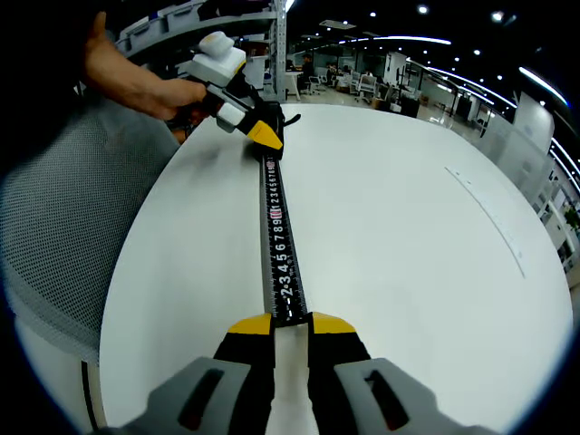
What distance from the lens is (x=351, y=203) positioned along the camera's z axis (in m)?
0.222

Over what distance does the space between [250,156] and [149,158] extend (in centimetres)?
20.1

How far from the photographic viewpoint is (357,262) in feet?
0.550

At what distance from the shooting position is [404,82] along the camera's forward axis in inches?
135.69

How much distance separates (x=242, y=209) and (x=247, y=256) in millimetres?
65

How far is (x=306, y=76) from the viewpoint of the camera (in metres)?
3.839

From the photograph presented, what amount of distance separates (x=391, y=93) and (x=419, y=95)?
4.095ft

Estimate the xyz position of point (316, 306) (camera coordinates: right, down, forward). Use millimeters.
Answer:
(18, 65, 140)

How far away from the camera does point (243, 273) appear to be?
159 mm

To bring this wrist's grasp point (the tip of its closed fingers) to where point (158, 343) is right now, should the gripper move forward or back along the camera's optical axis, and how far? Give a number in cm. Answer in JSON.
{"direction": "back", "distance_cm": 1.9}

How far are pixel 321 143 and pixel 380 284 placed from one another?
0.913ft

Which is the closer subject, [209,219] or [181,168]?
[209,219]

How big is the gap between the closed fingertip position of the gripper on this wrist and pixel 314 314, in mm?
29

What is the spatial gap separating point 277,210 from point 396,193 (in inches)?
6.72

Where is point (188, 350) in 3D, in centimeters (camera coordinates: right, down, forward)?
(-8.1, 9.7, 10.8)

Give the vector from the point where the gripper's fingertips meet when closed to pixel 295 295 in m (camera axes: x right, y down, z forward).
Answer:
(-0.002, -0.012, 0.001)

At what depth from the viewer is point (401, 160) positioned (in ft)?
1.026

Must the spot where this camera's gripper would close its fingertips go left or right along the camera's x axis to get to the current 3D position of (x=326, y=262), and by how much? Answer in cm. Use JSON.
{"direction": "right", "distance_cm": 2.6}

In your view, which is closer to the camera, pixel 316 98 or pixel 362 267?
pixel 362 267

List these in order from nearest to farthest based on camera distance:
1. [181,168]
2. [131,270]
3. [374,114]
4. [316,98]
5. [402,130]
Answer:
[131,270] < [181,168] < [402,130] < [374,114] < [316,98]

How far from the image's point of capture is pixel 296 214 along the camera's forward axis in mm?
208

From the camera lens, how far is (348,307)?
0.456 ft

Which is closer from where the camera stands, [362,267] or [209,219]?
[362,267]

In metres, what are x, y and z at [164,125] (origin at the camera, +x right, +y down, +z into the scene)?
(-0.283, -0.217, 0.310)

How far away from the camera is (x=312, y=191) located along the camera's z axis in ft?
0.772

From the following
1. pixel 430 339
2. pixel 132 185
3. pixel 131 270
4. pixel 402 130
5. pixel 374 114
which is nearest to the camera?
pixel 430 339

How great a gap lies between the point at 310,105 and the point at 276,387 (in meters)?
0.712
